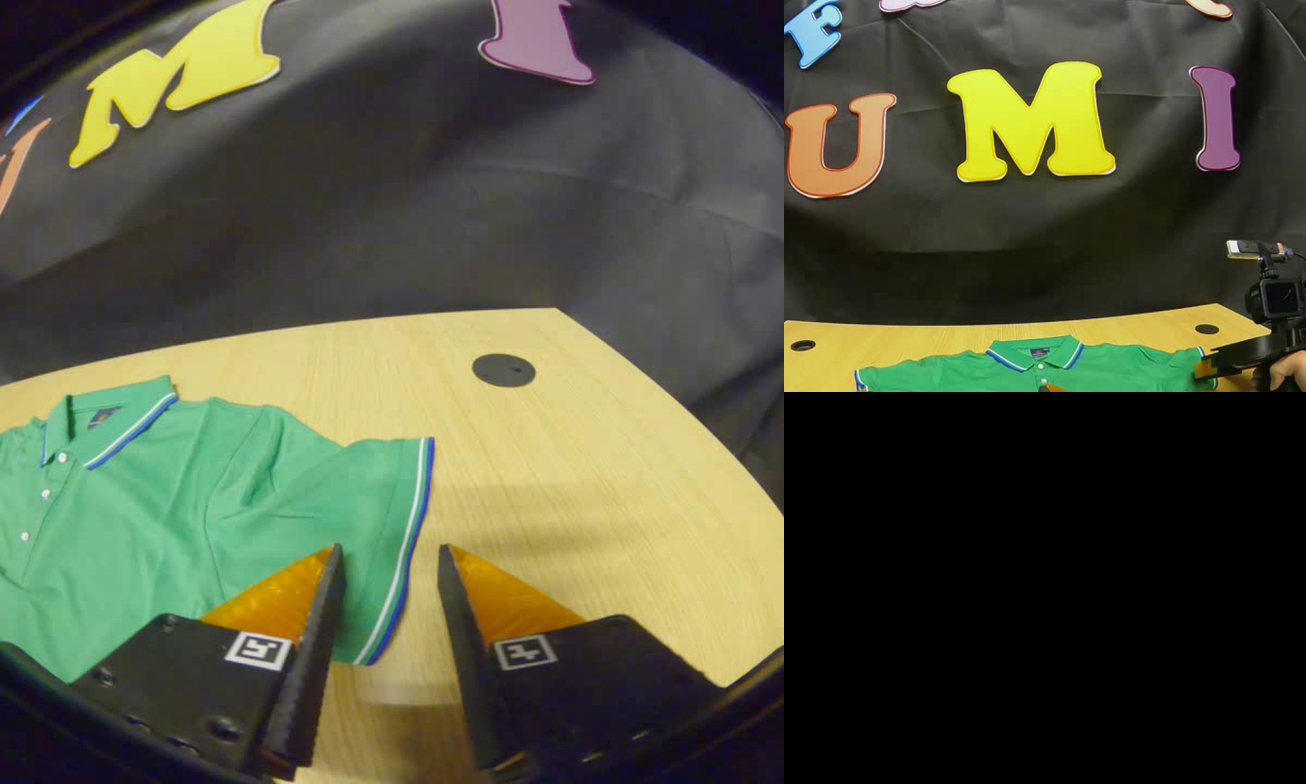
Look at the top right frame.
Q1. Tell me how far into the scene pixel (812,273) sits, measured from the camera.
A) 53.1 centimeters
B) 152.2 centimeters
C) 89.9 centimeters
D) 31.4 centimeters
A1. A)

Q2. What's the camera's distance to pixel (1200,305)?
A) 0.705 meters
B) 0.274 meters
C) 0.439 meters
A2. A)

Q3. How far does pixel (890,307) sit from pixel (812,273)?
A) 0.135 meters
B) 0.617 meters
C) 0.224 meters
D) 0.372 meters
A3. C)

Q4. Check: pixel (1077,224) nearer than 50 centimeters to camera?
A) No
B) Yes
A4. A)

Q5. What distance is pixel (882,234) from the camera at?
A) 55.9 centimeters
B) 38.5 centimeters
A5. A)

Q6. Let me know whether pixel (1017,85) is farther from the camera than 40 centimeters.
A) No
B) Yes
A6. B)

